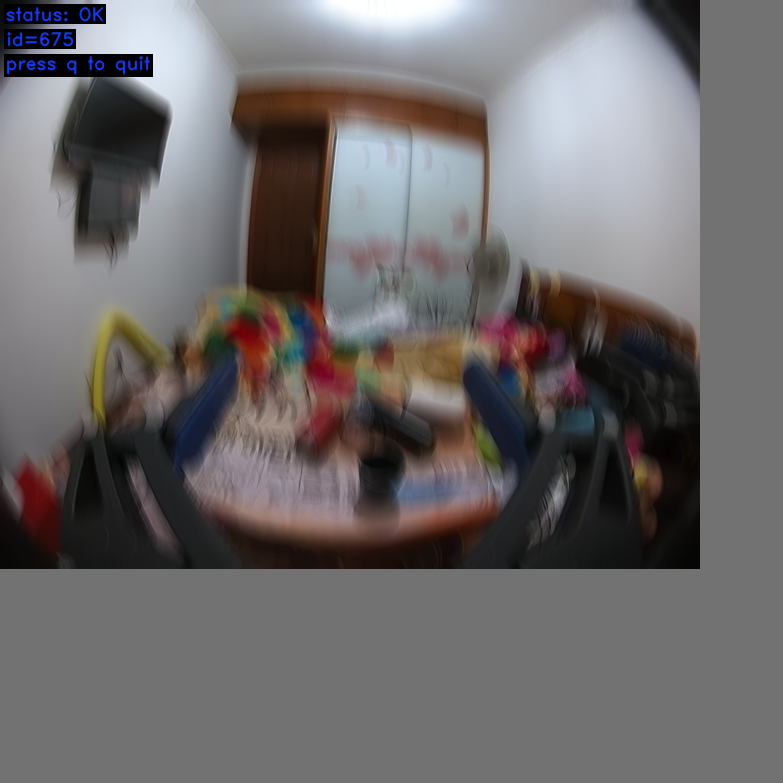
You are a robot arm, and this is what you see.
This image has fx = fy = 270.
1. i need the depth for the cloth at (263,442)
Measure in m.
0.45 m.
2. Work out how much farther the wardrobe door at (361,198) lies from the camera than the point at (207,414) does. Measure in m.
2.25 m.
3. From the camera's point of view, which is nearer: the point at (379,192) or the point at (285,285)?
The point at (379,192).
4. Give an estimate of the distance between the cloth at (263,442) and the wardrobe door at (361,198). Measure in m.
2.17 m.
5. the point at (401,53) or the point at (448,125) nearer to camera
The point at (401,53).
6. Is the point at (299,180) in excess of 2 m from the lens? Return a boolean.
True
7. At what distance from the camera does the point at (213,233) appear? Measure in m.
2.24 m.
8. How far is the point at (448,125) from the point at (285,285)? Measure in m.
2.48 m.
